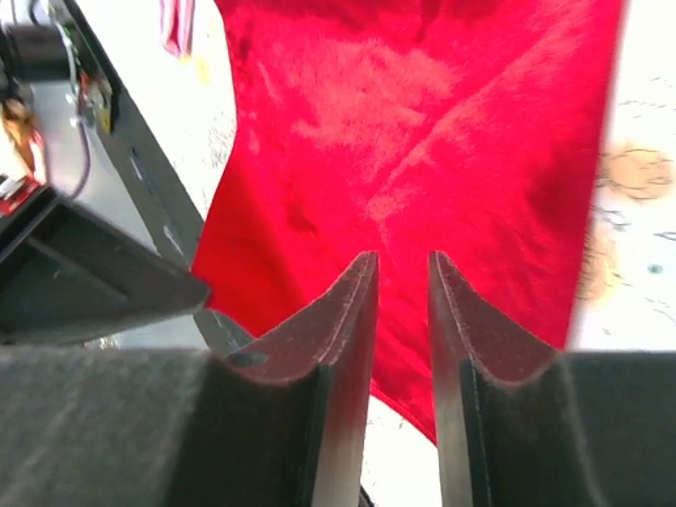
Q1. For this image, determine the depth of the red cloth at pixel <422, 47>.
A1. 20.6 centimeters

Q2. How far does the red cloth at pixel <422, 47> sit to either side of the jaws?
A2. right: 0.7 centimeters

